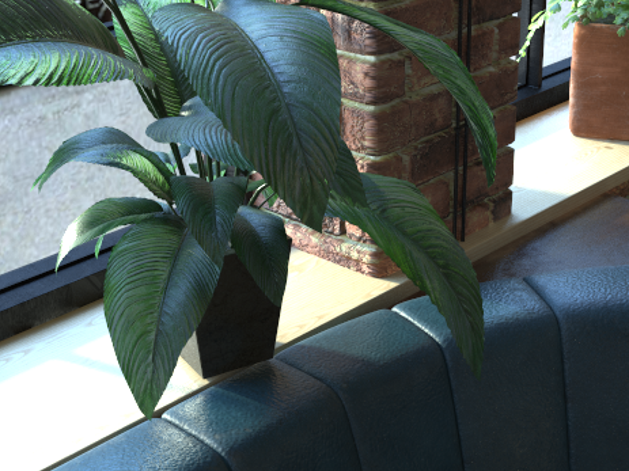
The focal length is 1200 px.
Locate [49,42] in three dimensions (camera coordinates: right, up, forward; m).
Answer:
(-0.24, 0.17, 1.09)

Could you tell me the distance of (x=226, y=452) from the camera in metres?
1.28

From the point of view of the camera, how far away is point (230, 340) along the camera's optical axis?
1.39 meters

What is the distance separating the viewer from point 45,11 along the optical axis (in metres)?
1.11

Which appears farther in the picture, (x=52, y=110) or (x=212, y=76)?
(x=52, y=110)

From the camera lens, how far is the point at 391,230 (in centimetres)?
124

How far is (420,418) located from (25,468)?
48 cm

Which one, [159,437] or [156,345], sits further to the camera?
[159,437]

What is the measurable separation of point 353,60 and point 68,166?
398mm

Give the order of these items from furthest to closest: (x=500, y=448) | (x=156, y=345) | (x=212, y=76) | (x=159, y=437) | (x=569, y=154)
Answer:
(x=569, y=154) → (x=500, y=448) → (x=159, y=437) → (x=156, y=345) → (x=212, y=76)

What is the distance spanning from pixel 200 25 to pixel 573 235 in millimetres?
917

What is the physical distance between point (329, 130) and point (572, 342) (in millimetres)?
639

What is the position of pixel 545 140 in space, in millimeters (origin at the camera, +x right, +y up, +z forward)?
(412, 170, 2140)

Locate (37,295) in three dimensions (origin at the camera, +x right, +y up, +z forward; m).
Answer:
(-0.36, -0.08, 1.54)

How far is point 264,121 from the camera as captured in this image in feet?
3.39

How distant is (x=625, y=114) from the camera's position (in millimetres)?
2098

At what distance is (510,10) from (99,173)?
617 millimetres

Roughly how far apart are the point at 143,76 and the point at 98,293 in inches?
20.7

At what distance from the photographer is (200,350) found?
137cm

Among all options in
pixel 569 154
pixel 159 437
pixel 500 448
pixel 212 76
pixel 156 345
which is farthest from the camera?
pixel 569 154

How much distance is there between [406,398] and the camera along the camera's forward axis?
1.44 m

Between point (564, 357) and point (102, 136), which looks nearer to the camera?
point (102, 136)

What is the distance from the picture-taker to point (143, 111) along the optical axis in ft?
5.38
